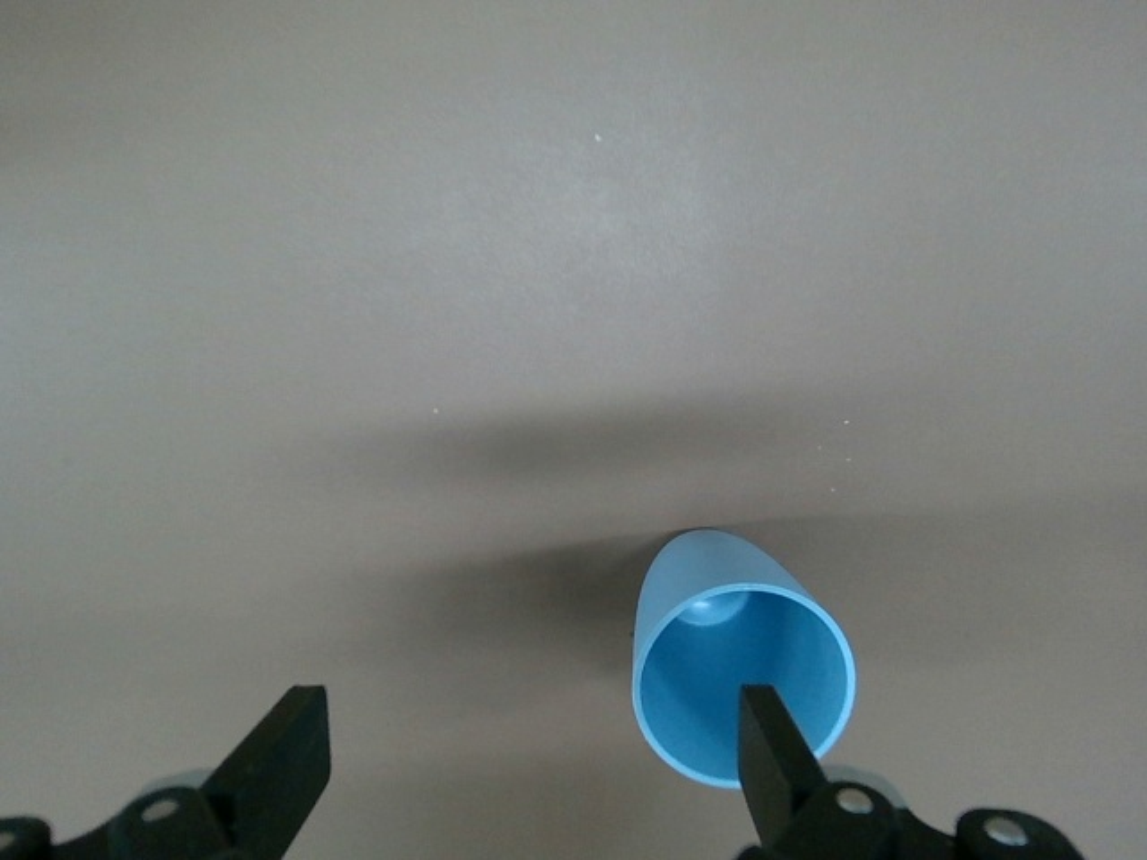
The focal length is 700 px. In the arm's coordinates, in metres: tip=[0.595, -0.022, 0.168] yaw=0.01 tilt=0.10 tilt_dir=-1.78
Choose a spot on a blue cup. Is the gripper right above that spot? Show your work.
Blue cup: pixel (726, 622)
Where the gripper would land: (566, 496)
Gap right in the image ≈ 0.080 m
Gap up in the image ≈ -0.068 m
Image right, in the arm's axes = (cos(yaw), sin(yaw)) = (cos(0.01), sin(0.01)) = (1.000, 0.010)
Image up, in the arm's axes = (-sin(yaw), cos(yaw)) = (-0.010, 1.000)
Move = gap right · image right + gap up · image up = 0.080 · (1.000, 0.010) + (-0.068) · (-0.010, 1.000) = (0.081, -0.067) m
Target = tip + move = (0.595, -0.022) + (0.081, -0.067) = (0.676, -0.089) m
Length of the move = √(0.081² + (-0.067)²) = 0.105 m
Lined up (within 0.02 m)? 0.105 ≥ 0.02, so no
